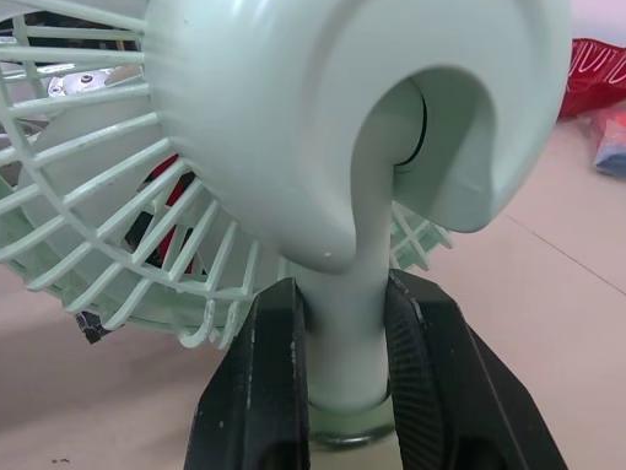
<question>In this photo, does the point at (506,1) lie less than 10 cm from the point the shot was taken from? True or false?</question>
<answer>True.</answer>
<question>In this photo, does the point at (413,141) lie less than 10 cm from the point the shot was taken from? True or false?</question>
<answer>True.</answer>
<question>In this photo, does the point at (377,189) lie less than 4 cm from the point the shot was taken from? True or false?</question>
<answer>False.</answer>
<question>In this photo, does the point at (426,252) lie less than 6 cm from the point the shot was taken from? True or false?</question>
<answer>False.</answer>
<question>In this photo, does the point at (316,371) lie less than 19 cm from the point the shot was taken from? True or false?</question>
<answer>True.</answer>
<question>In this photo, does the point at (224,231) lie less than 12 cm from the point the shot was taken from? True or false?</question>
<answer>True.</answer>
